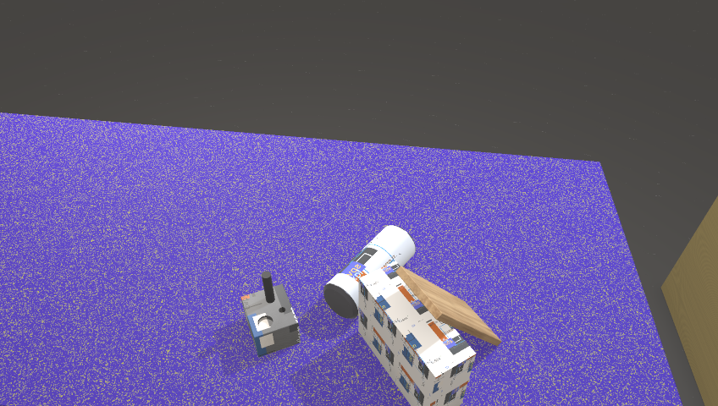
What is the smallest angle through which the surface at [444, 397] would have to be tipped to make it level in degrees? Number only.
90
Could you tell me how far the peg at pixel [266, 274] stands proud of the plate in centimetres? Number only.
4.5
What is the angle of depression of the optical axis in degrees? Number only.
42
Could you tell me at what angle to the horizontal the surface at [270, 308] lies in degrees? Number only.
0
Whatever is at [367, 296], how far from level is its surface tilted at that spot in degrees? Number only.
89
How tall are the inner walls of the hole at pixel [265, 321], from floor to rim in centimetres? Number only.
0.7
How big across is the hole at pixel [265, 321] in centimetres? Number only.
1.7
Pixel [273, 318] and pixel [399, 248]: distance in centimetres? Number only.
18.0
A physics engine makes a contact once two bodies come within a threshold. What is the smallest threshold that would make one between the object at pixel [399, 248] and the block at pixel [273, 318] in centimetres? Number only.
4.3
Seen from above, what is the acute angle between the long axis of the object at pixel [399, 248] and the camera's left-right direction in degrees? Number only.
53
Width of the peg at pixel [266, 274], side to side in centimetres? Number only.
1.0
